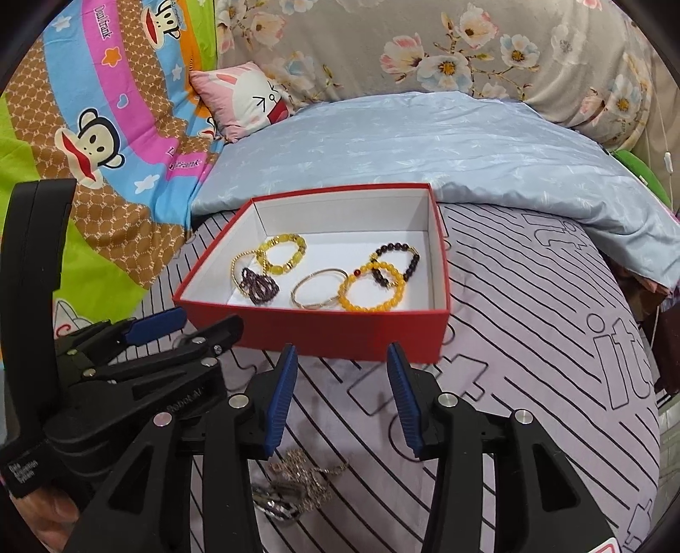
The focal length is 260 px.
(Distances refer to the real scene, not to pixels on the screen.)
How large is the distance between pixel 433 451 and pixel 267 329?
160 millimetres

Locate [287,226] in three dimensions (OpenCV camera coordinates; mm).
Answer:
(-73, -81, 346)

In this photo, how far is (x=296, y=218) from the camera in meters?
0.34

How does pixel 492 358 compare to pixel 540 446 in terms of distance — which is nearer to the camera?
pixel 540 446

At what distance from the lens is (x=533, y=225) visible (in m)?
0.29

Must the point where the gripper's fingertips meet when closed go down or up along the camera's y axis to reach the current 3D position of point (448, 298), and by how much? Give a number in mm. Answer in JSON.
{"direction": "up", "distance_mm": 29}

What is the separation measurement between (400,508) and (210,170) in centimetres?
72.7

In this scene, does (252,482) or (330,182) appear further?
(330,182)

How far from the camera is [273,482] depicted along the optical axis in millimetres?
142

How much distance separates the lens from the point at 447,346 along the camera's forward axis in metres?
0.20

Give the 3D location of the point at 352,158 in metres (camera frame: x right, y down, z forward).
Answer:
(0.021, -0.232, 0.438)

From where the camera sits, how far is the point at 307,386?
201mm

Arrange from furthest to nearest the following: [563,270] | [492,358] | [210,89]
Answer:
[210,89], [563,270], [492,358]

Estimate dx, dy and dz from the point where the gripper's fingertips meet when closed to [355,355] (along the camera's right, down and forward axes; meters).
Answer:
(0.010, 0.018, 0.073)

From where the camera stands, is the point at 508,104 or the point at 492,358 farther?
the point at 508,104

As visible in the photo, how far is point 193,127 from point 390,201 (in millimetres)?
754

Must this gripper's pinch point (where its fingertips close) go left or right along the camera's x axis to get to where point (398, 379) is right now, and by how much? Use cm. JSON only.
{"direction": "right", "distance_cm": 2.1}

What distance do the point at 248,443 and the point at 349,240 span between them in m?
0.28

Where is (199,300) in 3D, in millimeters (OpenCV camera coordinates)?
(-143, 14, 239)

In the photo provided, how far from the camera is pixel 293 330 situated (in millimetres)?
189

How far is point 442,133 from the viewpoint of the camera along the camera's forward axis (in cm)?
50.3

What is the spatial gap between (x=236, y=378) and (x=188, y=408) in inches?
5.44

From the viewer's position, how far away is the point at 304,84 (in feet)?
2.85

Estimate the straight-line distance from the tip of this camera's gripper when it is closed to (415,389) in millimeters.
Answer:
52

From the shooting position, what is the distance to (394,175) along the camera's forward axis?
0.36 meters

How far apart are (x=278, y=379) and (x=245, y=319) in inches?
4.39

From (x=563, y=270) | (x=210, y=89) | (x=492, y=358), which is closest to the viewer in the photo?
(x=492, y=358)
